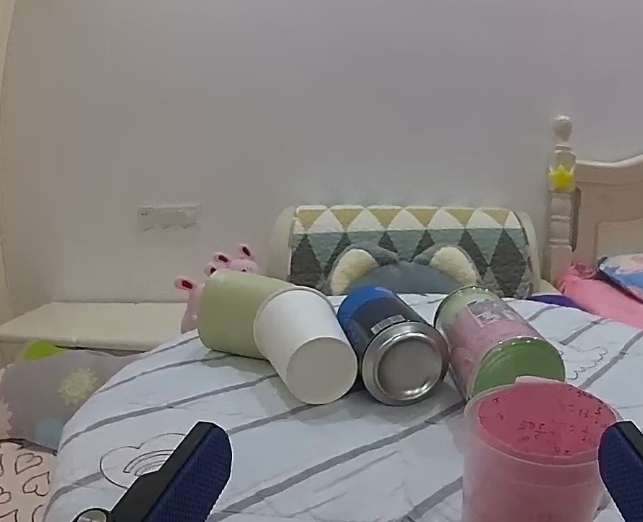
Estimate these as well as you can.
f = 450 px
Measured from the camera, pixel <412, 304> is 54 cm away.
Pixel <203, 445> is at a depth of 10 cm.
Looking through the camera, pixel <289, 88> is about 133 cm away.
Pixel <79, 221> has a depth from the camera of 155 cm.
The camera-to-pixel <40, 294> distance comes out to 164 cm.
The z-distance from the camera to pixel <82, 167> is 150 cm.
